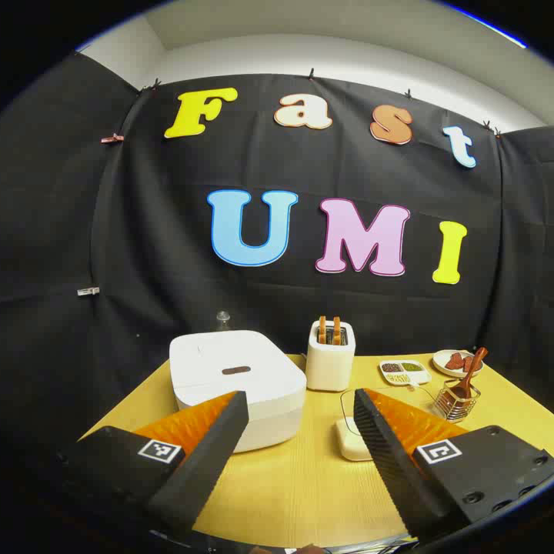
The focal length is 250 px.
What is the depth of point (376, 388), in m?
0.62
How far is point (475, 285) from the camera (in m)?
0.91
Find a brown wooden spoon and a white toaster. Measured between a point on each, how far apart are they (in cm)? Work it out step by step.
Brown wooden spoon: pixel (470, 371), depth ~ 46.5 cm
White toaster: pixel (331, 355), depth ~ 59.2 cm
Difference across the image ~ 34.5 cm
Depth difference = 59.2 - 46.5 = 12.7 cm
Straight-line distance = sqrt(difference across the image**2 + depth difference**2) = sqrt(34.5**2 + 12.7**2) = 36.8 cm
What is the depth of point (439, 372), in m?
0.69
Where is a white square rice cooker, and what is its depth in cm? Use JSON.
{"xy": [235, 381], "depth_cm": 34.7}
